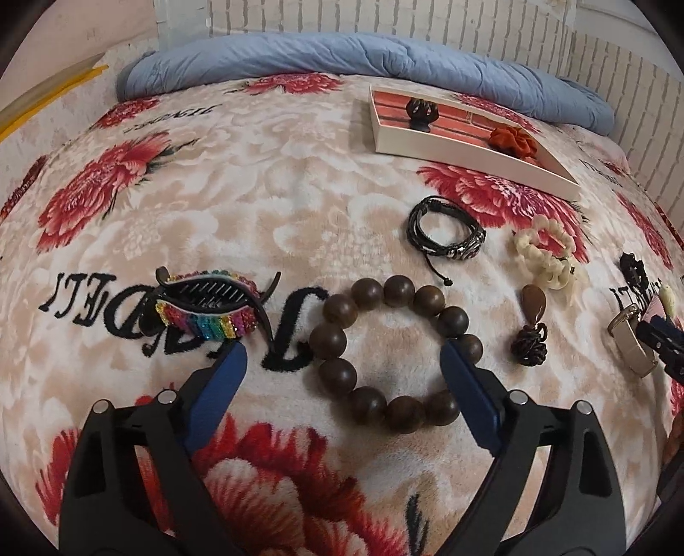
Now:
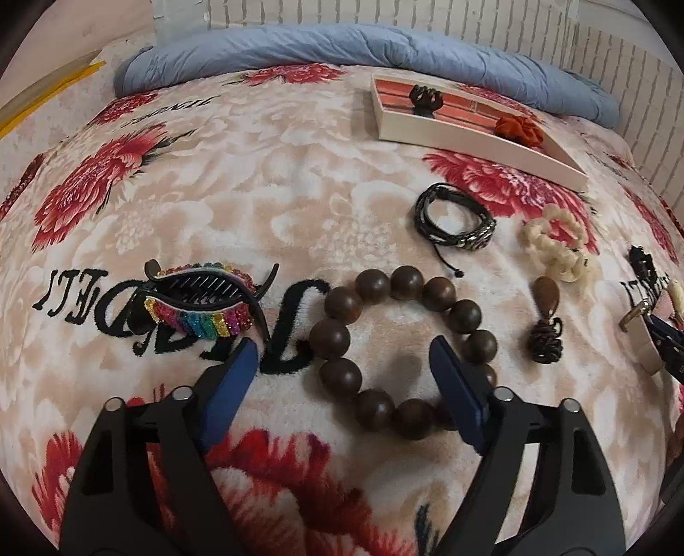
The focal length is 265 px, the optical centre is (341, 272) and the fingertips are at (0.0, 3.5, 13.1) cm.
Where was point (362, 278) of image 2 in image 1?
[358, 286]
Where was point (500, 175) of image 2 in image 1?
[492, 187]
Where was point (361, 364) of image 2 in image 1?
[356, 364]
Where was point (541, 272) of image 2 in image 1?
[529, 280]
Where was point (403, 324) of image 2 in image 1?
[395, 329]
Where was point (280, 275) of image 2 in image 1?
[282, 283]
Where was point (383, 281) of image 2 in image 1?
[377, 289]
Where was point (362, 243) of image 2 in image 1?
[358, 253]
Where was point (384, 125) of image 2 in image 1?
[380, 138]
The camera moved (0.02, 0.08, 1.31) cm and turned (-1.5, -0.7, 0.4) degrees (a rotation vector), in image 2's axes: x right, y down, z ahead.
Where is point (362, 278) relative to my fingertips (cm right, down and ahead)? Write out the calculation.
In image 1: (358, 286)
Lens distortion: small
With the camera's turn undone = (358, 286) rotated by (1.5, 0.7, -0.4) degrees = (361, 279)
Shift in x = 361 - 362 = -1 px, too small to triangulate
Depth by eye ≈ 13.7 cm
Right of the camera = (x - centre x) · depth / focal length = (362 - 341) · 13.7 / 265 = 1.1 cm
Down from the camera = (y - centre y) · depth / focal length = (278 - 272) · 13.7 / 265 = 0.3 cm
From the fingertips = (right, down, depth) - fingertips = (1.1, 0.3, 13.7) - (0.0, 3.5, 13.1) = (1.1, -3.2, 0.6) cm
Is that point where the fingertips would close? no
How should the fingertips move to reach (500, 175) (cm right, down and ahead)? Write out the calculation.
In image 1: (492, 187)
Lens distortion: too large to triangulate
Depth by eye ≈ 24.1 cm
Right of the camera ≈ 17.5 cm
Down from the camera ≈ -10.7 cm
From the fingertips = (right, down, depth) - fingertips = (17.5, -10.7, 24.1) - (0.0, 3.5, 13.1) = (17.5, -14.2, 11.0) cm
Is that point where the fingertips would close? no
